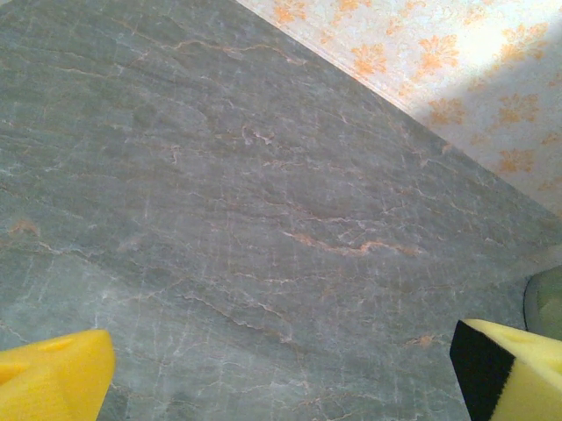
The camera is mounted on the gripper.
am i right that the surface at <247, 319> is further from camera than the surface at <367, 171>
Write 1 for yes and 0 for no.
0
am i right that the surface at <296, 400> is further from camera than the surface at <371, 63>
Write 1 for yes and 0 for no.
0
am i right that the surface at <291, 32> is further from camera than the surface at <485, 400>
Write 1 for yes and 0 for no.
1
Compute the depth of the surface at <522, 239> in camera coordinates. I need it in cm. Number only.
52
